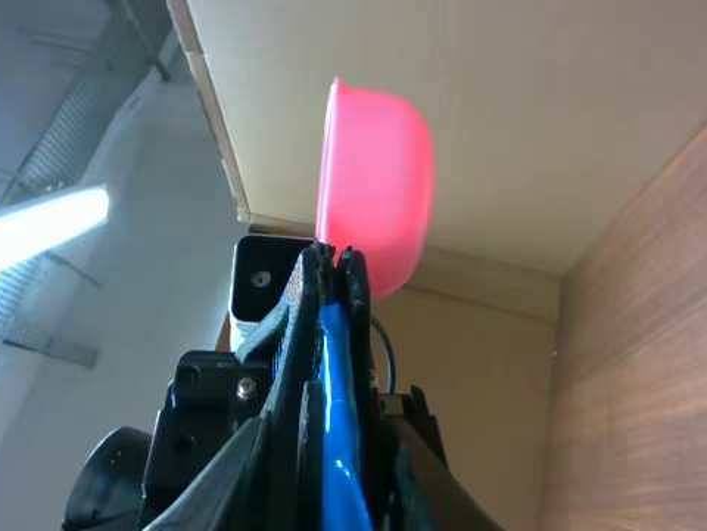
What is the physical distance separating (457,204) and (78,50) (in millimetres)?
1753

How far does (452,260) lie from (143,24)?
1937 mm

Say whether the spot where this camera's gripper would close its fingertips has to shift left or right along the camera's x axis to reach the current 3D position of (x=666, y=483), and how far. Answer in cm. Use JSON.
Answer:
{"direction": "right", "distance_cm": 37.1}

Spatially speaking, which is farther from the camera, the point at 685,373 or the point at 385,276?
the point at 685,373

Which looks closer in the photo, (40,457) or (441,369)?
(441,369)

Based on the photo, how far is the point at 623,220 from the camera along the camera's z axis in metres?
0.855

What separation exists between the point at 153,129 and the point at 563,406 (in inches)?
90.75

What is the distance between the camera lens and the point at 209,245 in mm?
2200

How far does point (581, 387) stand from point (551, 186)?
1.189 ft

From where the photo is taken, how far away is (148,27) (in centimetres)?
214.7

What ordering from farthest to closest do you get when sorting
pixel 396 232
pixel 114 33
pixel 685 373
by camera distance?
pixel 114 33 > pixel 685 373 > pixel 396 232

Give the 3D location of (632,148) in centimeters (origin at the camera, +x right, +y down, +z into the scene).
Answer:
(41.6, -17.5, 73.0)

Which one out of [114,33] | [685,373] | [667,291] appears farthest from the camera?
[114,33]

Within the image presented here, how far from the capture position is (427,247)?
3.737ft

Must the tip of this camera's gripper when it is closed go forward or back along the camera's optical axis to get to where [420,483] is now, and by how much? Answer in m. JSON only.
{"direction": "back", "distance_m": 0.027}

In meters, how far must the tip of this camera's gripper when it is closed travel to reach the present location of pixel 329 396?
0.014

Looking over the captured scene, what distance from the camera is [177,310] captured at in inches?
82.57

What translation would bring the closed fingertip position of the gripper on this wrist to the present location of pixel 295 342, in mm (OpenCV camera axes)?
(-7, -18, 6)

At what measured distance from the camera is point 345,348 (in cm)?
9.4

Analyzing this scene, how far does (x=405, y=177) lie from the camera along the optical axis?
13.3 centimetres

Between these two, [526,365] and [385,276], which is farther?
[526,365]

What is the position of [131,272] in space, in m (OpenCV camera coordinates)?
(-1.033, 0.031, 2.165)

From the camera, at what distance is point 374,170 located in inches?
5.18

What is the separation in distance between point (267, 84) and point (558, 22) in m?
0.446

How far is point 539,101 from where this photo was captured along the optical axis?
69.4cm

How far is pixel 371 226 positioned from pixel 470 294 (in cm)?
100.8

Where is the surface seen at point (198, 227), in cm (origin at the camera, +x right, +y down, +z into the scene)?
(-74.0, -17.8, 223.2)
